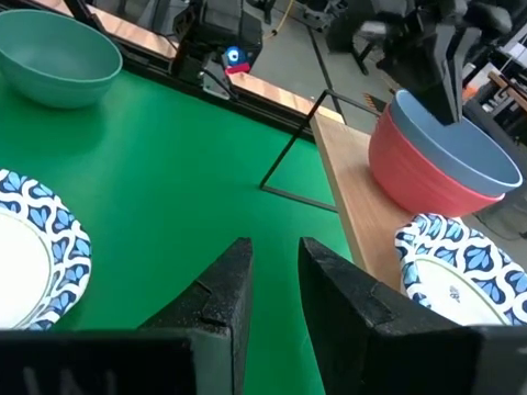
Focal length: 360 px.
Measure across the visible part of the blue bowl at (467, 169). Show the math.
Real size ≈ 14.4 cm
Opposite edges: (395, 96), (510, 190)
Size in pixels = sqrt((510 - 395)^2 + (190 - 96)^2) = 149 px
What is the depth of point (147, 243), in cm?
39.3
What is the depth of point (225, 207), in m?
0.488
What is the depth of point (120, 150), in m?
0.470
